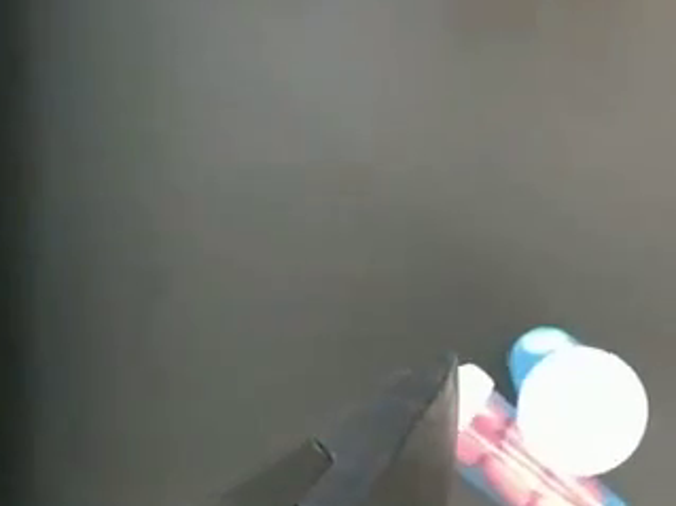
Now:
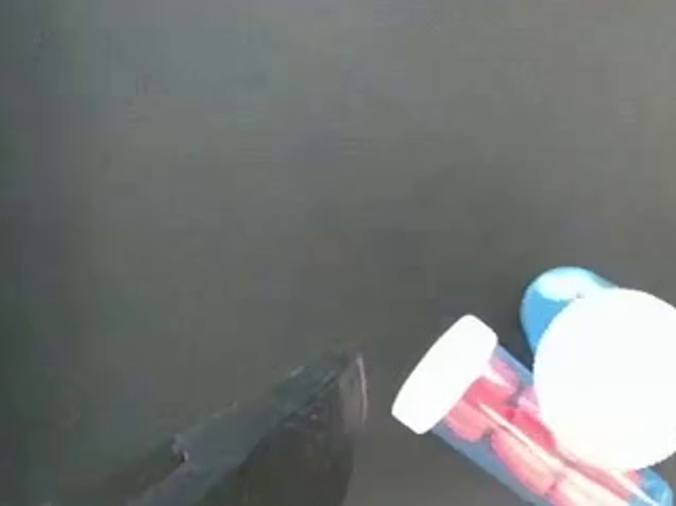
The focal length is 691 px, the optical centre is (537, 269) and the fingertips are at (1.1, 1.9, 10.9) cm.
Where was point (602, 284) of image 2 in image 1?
[572, 342]
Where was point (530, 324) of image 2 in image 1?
[515, 370]
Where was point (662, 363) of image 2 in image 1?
[614, 408]
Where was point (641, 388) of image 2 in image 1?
[598, 422]
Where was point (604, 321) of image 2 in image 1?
[573, 374]
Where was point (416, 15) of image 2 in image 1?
[427, 115]
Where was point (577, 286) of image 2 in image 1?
[553, 344]
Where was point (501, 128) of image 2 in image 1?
[493, 211]
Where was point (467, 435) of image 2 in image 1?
[466, 460]
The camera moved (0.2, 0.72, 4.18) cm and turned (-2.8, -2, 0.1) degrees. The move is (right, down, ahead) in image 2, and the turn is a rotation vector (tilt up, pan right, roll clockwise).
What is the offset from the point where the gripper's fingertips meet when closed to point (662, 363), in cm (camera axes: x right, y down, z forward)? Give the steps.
Same point in image 1: (614, 408)
Lens distortion: small
With the camera's turn undone = (614, 408) rotated by (2.8, 2, -0.1) degrees = (638, 374)
Shift in x = 638 - 662 = -24 px
Pixels from centre = 638 - 537 = 101 px
Depth = (focal length * move right - pixels from centre * move ahead) / shift = (691 * 0.2 - 101 * 4.18) / (-24) = (138.2 - 422.18) / (-24) = -283.98 / (-24) = 11.8 cm
Right of the camera = (x - centre x) * depth / focal length = (662 - 537) * 11.8 / 691 = 2.1 cm
Down from the camera = (y - centre y) * depth / focal length = (363 - 269) * 11.8 / 691 = 1.6 cm
From the fingertips = (right, down, depth) - fingertips = (2.1, 1.6, 11.8) - (1.1, 1.9, 10.9) = (1.0, -0.3, 0.9) cm
Between the fingers? maybe
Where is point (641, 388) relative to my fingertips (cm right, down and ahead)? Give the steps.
Same point in image 1: (598, 422)
Lens distortion: small
With the camera's turn undone = (598, 422) rotated by (2.8, 2, -0.1) degrees = (622, 387)
Shift in x = 622 - 641 = -19 px
Pixels from centre = 622 - 537 = 85 px
Depth = (focal length * move right - pixels from centre * move ahead) / shift = (691 * 0.2 - 85 * 4.18) / (-19) = (138.2 - 355.3) / (-19) = -217.1 / (-19) = 11.4 cm
Right of the camera = (x - centre x) * depth / focal length = (641 - 537) * 11.4 / 691 = 1.7 cm
Down from the camera = (y - centre y) * depth / focal length = (388 - 269) * 11.4 / 691 = 2.0 cm
From the fingertips = (right, down, depth) - fingertips = (1.7, 2.0, 11.4) - (1.1, 1.9, 10.9) = (0.6, 0.1, 0.5) cm
Between the fingers? yes
